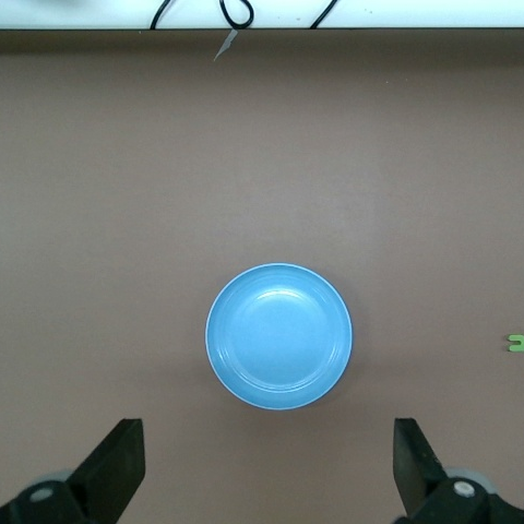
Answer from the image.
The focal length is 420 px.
40 centimeters of clearance, enough for the blue plate?

yes

Estimate how far from the lens the blue plate is. I need it in cm. Answer in a sentence.

It's about 58.7 centimeters away.

